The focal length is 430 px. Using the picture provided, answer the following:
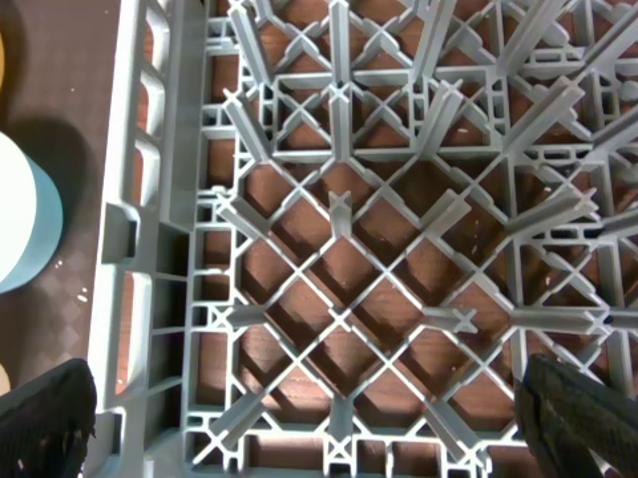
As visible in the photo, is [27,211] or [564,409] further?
[27,211]

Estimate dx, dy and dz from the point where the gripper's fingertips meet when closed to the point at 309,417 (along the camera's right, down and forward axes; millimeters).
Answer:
(-2, 77, 175)

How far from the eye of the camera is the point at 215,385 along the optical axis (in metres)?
0.275

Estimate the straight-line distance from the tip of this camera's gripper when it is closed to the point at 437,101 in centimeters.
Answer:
16.6

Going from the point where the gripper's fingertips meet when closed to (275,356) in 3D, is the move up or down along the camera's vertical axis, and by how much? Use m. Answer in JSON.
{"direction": "down", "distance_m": 0.041}

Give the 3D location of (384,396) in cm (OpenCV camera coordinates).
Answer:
(4.0, 9.7, 26.9)

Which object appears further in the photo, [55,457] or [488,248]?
[488,248]

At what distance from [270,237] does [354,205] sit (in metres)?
0.059

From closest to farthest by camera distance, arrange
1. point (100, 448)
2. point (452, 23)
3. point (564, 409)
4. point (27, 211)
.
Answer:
point (564, 409) → point (100, 448) → point (27, 211) → point (452, 23)

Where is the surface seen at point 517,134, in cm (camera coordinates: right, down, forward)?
(11.5, -6.1, 25.5)

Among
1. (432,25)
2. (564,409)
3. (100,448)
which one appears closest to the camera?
(564,409)

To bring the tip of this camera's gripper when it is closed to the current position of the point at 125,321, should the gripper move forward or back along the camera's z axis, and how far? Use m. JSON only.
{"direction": "forward", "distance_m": 0.139}

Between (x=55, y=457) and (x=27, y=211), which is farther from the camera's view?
(x=27, y=211)

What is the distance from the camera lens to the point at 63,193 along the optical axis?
305mm

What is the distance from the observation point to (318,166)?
289 millimetres

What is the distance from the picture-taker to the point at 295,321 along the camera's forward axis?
0.280m

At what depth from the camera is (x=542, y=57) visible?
0.925 feet

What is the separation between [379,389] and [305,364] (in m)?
0.049

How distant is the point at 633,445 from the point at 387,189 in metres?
0.217

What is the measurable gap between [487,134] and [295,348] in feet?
0.597

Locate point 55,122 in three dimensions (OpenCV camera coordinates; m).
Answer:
(-0.199, -0.088, 0.314)

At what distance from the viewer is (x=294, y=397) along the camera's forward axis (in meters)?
0.272

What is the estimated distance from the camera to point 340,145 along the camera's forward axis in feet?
0.896

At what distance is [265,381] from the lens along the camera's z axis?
275 mm

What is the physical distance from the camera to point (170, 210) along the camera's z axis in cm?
24.7

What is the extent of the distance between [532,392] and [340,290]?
19.5cm

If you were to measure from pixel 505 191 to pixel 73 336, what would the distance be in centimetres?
30.1
